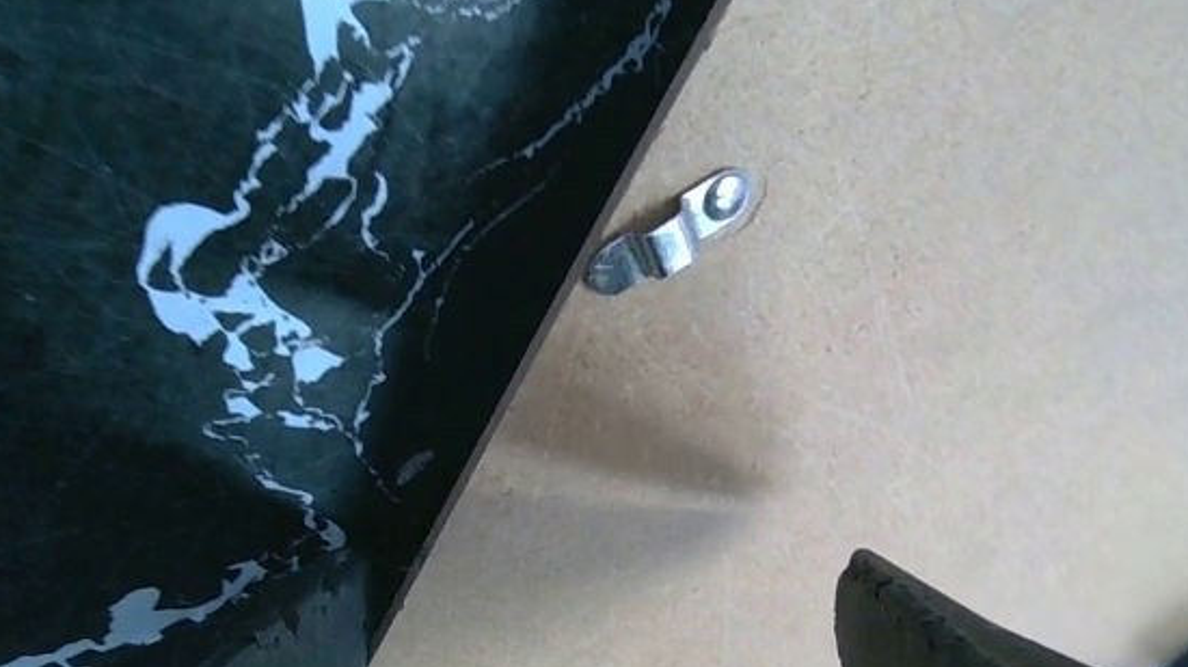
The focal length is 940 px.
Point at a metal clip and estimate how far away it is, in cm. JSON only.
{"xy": [646, 255], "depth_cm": 12.5}
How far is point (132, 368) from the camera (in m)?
0.107
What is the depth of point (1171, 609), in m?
0.308
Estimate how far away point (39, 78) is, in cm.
8.5
